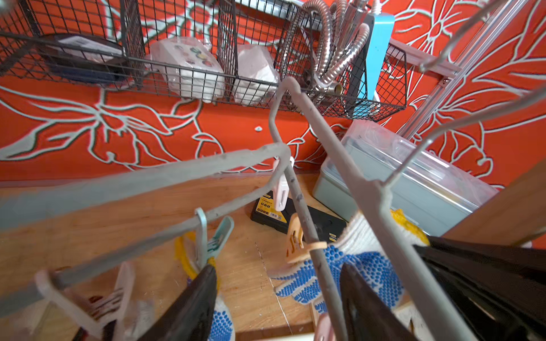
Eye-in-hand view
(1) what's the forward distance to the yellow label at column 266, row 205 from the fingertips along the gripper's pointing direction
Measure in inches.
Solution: 12.5 inches
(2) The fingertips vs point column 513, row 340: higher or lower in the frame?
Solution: higher
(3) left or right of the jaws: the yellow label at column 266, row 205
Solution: left
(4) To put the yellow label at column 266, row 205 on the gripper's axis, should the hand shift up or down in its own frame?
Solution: down
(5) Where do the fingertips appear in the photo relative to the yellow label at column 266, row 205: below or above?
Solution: below
